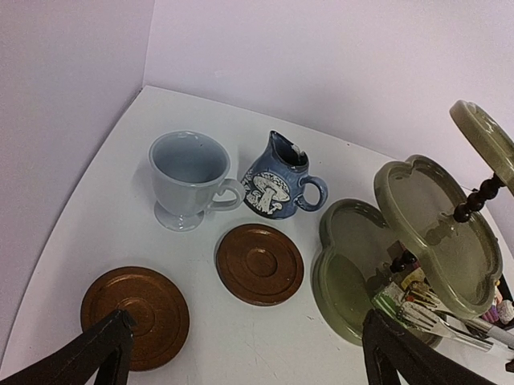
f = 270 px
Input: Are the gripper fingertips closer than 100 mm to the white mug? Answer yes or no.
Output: no
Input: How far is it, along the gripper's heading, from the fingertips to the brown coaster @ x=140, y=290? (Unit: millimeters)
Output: 122 mm
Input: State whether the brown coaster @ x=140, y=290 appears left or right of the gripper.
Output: left
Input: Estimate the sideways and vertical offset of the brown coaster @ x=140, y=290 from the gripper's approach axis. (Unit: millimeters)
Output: 112 mm to the left and 116 mm down
